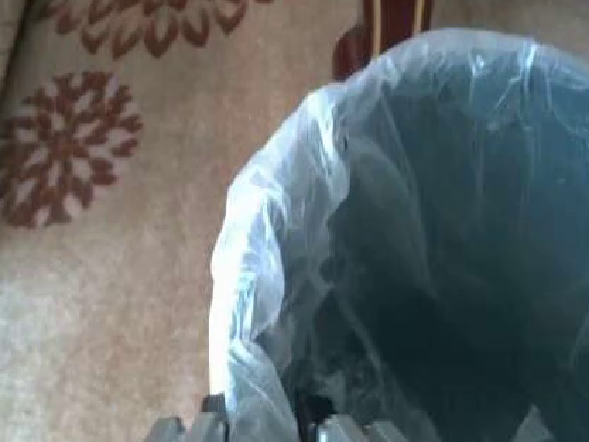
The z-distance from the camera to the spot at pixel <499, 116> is 0.22 metres.
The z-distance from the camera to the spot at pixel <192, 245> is 0.52 metres.
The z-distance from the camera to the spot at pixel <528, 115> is 0.22 metres.
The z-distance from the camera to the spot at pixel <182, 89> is 0.63 metres.
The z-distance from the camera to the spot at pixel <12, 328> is 0.49 metres.
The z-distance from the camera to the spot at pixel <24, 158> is 0.60 metres.
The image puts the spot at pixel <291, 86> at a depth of 0.61 metres.
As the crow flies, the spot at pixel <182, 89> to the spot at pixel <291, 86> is 0.15 metres.
